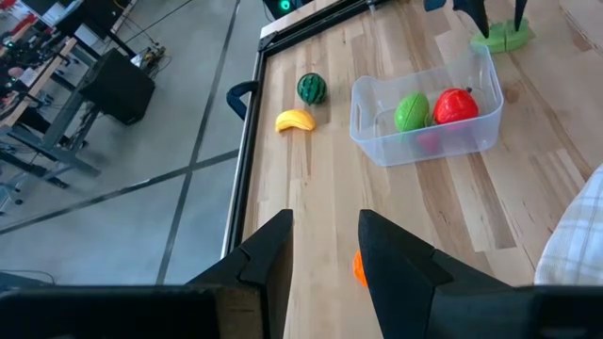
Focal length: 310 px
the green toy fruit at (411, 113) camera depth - 460 mm.
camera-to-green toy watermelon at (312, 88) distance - 610 mm.
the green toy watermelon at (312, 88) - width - 59 mm.
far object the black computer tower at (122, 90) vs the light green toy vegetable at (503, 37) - The black computer tower.
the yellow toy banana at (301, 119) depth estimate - 613 mm.
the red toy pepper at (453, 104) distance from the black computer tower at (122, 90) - 3364 mm.
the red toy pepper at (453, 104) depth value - 427 mm.
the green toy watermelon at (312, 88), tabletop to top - 57 mm.
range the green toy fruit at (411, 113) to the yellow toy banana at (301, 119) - 228 mm.
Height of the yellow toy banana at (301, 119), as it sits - 32 mm.
